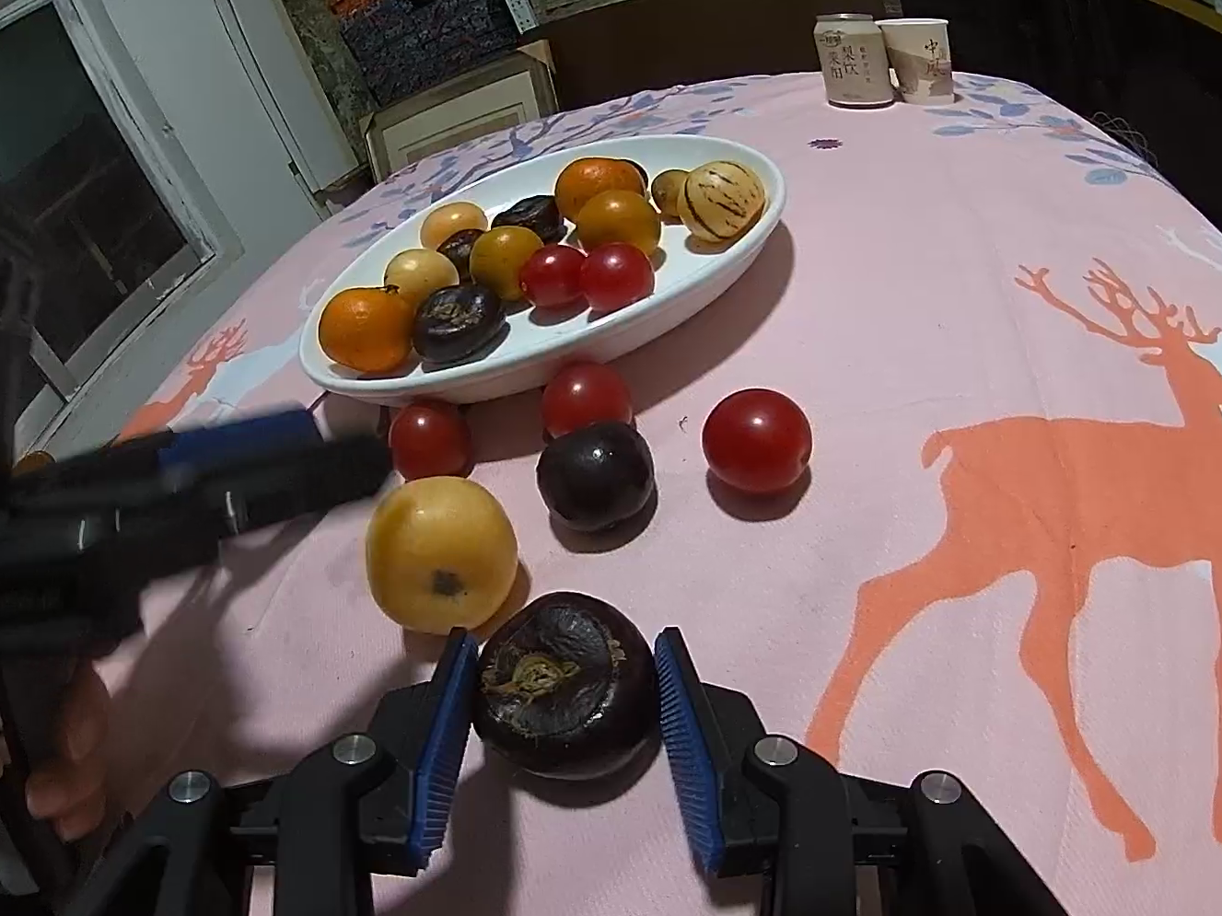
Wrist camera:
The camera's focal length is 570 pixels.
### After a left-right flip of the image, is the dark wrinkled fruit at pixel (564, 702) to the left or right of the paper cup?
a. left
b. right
b

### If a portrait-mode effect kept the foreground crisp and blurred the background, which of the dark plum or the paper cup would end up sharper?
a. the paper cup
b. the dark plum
b

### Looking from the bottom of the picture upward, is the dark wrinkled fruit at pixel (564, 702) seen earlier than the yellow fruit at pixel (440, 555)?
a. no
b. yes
b

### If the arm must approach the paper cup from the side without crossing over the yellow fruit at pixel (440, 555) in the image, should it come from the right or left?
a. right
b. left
a

